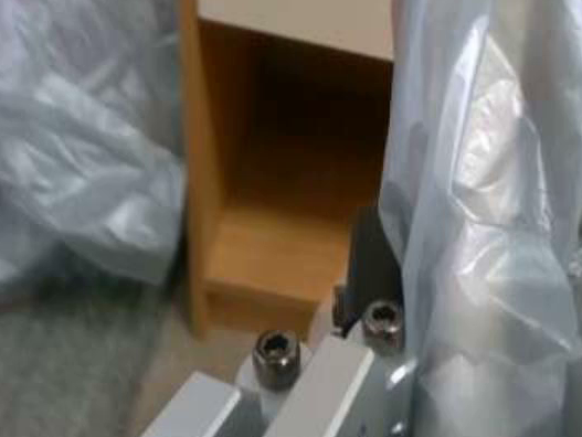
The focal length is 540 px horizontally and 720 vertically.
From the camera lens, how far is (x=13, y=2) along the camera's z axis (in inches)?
21.07

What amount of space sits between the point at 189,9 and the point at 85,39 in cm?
16.7

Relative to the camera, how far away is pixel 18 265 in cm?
52.2

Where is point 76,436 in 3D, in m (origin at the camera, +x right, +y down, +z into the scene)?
(-0.179, 0.139, 0.508)

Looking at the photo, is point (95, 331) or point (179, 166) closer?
point (179, 166)

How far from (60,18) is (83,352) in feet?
0.760

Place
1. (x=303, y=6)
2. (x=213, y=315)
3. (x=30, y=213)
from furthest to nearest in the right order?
(x=213, y=315) → (x=30, y=213) → (x=303, y=6)

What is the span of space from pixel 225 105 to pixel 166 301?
17.2 centimetres

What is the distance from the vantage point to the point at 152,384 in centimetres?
53.7

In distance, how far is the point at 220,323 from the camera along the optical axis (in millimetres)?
568

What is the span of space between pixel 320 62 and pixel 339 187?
17.2cm

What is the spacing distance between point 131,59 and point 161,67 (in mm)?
25

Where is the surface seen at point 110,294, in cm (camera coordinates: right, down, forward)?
(-17.7, 5.6, 58.9)

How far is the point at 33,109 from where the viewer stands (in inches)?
18.42

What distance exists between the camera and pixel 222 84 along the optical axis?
485mm

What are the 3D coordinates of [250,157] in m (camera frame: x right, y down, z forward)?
(-0.043, -0.053, 0.626)

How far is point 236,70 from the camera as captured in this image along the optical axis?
21.22 inches

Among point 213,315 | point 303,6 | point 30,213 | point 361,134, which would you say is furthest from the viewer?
point 361,134

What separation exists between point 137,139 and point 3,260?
0.477ft

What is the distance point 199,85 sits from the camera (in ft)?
1.375

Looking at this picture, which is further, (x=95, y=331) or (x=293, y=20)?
(x=95, y=331)

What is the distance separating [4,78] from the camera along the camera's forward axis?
50.6 cm
